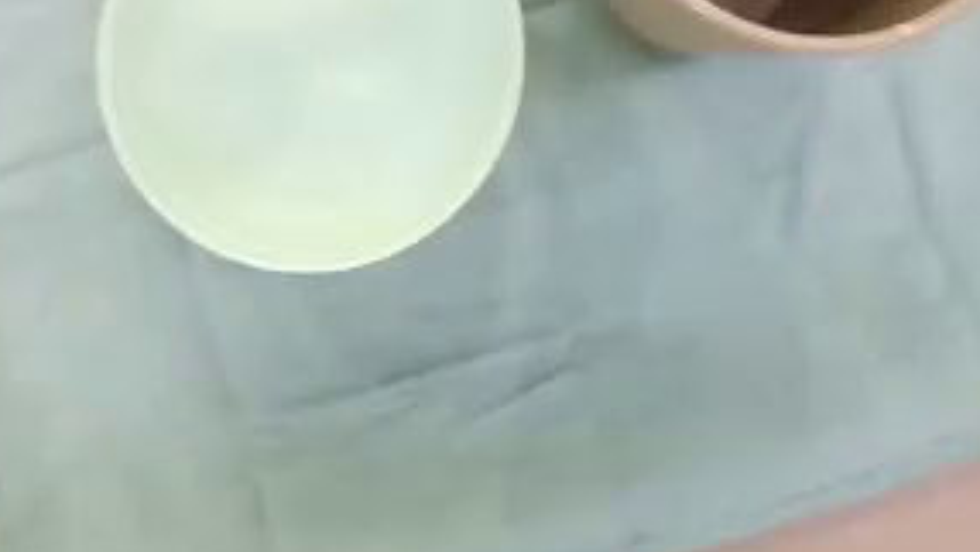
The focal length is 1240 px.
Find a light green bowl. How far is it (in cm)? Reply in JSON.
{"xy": [306, 25], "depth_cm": 34.5}
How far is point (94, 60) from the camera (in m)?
0.37
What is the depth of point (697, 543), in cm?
39.7
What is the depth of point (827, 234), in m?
0.38
